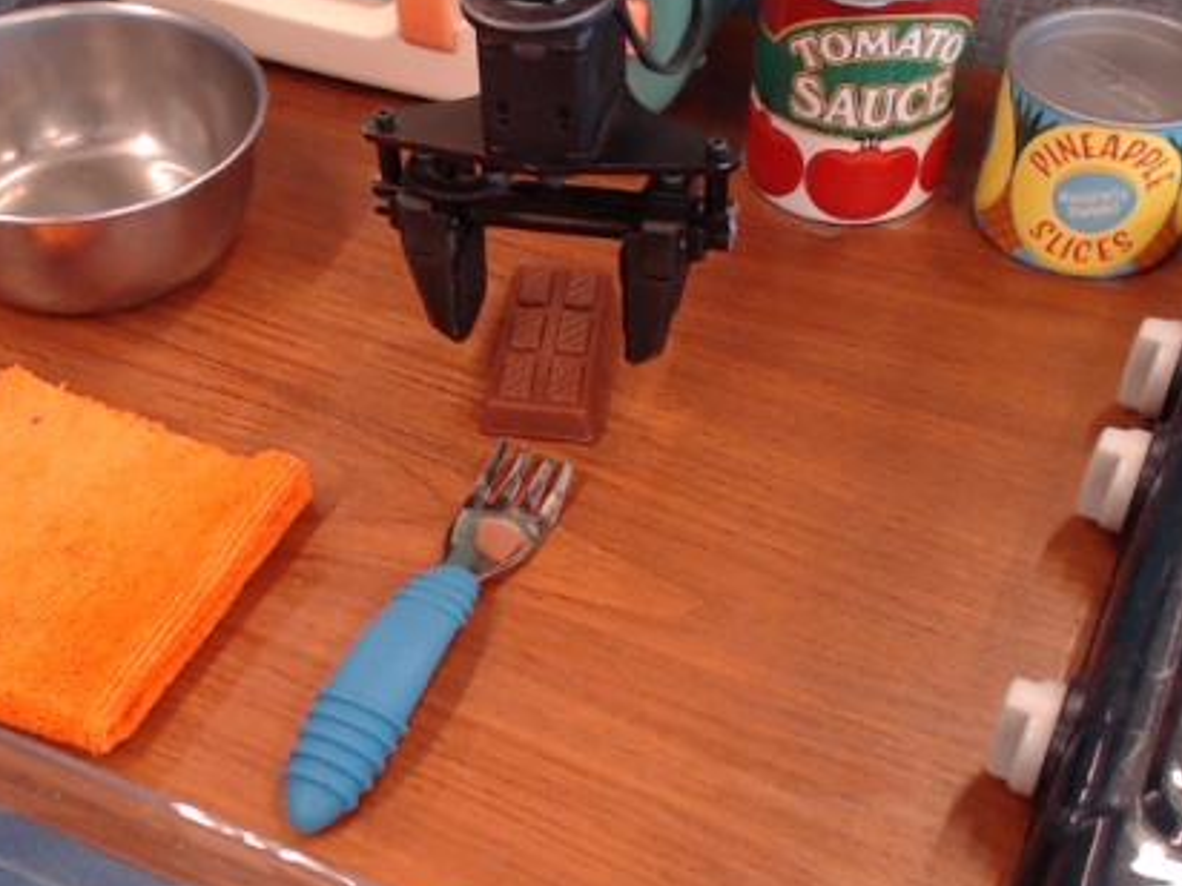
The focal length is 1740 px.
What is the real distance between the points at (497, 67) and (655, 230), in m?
0.06
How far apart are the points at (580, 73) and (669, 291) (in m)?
0.07
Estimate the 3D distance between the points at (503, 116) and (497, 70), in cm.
1.4
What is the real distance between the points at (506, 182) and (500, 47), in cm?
5.2
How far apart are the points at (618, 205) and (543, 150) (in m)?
0.03
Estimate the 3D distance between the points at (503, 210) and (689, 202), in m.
0.05
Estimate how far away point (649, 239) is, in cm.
46.5
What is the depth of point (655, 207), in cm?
46.6
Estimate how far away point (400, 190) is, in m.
0.48
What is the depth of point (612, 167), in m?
0.46
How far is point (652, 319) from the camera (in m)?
0.48
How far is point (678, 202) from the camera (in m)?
0.47
